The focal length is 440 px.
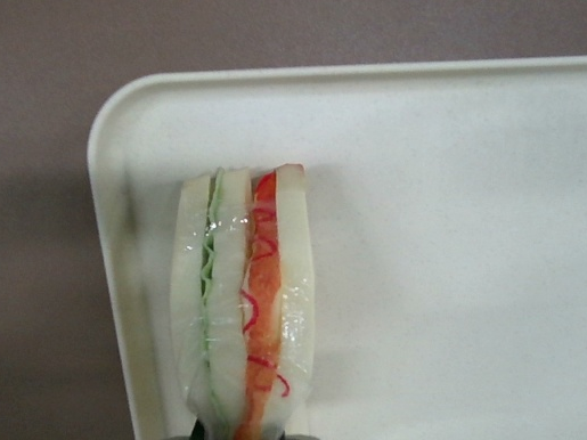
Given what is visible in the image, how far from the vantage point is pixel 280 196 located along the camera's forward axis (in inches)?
6.42

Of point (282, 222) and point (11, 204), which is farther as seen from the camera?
point (11, 204)

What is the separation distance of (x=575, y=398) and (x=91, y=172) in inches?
10.12

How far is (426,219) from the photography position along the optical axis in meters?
0.20

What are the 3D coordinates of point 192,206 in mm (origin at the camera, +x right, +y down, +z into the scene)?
(-37, -5, 165)

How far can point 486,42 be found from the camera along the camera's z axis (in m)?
0.19

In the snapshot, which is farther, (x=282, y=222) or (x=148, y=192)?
(x=148, y=192)

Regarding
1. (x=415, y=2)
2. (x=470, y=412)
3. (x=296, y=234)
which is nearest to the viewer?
(x=296, y=234)

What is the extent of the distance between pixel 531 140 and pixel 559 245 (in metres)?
0.05

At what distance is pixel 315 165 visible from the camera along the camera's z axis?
0.635 ft

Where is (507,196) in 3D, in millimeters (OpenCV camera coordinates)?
(98, -10, 200)

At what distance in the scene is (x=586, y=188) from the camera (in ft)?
0.66

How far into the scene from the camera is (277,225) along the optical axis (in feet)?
0.51

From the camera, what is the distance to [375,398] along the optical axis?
0.22 m

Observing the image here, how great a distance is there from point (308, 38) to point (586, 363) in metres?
0.21

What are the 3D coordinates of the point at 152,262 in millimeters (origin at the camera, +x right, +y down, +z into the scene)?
(-62, 19, 196)

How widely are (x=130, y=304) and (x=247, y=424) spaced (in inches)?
3.88

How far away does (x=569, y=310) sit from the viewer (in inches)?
8.32

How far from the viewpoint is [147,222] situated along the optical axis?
0.19 m

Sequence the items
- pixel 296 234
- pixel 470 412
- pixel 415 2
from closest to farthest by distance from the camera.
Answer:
1. pixel 296 234
2. pixel 415 2
3. pixel 470 412

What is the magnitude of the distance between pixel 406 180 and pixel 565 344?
120 millimetres

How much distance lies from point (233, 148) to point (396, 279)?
3.74 inches

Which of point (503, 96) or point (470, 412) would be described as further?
point (470, 412)
